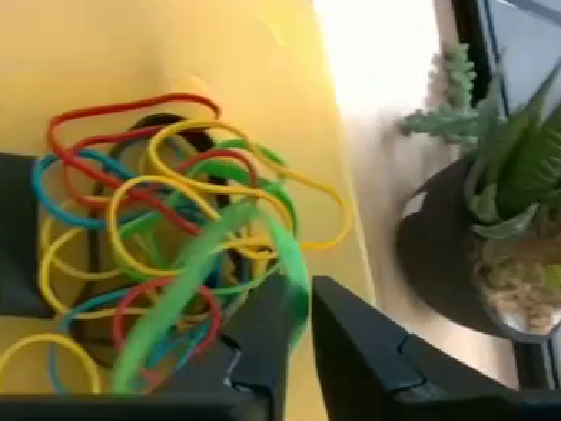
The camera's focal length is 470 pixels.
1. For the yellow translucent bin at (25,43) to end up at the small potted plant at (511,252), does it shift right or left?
right
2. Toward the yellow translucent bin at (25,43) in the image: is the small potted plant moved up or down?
up
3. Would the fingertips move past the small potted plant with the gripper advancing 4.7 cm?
no
